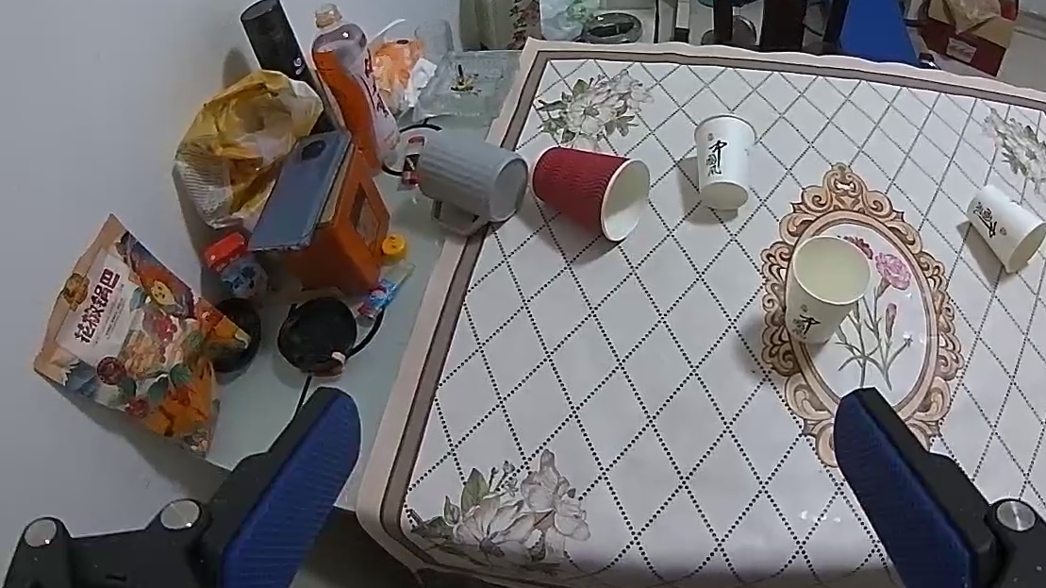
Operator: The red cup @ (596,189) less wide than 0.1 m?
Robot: yep
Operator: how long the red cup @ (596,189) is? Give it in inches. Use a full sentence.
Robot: Lengthwise, the red cup @ (596,189) comes in at around 5.0 in.
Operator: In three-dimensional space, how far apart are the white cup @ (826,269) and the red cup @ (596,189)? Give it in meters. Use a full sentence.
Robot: The 3D distance between the white cup @ (826,269) and the red cup @ (596,189) comes to 0.228 m.
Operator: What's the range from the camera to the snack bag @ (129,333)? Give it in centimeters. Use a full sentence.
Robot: Relative to the camera, the snack bag @ (129,333) sits at a depth of 39.4 cm.
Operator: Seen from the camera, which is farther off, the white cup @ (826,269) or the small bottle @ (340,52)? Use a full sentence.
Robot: When the white cup @ (826,269) and the small bottle @ (340,52) are compared by camera distance, the farther is the small bottle.
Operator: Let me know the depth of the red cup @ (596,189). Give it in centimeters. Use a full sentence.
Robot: From the viewpoint of this photo, the red cup @ (596,189) is 55.7 cm away.
